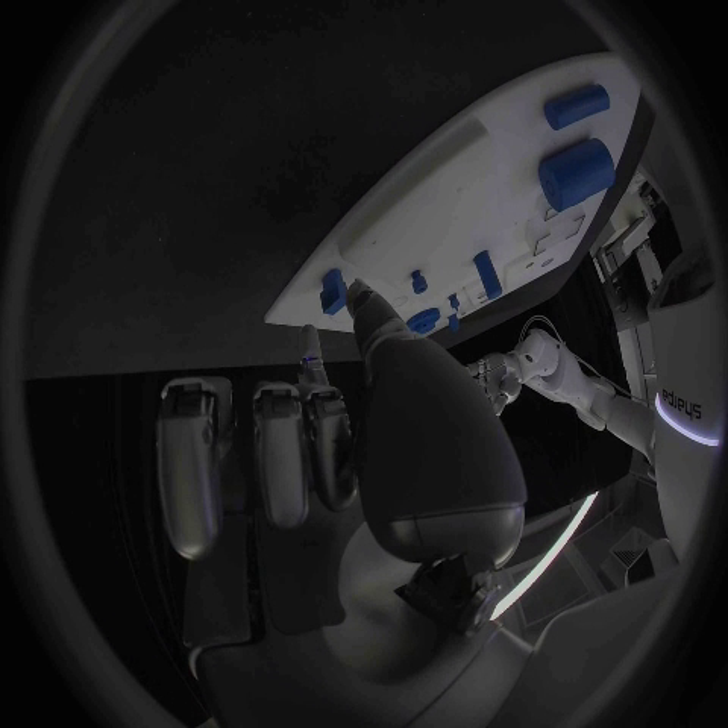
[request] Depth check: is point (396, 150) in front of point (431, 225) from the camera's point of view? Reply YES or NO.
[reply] YES
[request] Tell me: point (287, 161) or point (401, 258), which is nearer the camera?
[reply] Point (287, 161)
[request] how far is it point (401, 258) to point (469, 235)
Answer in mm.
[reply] 63 millimeters
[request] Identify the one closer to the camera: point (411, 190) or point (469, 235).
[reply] Point (411, 190)
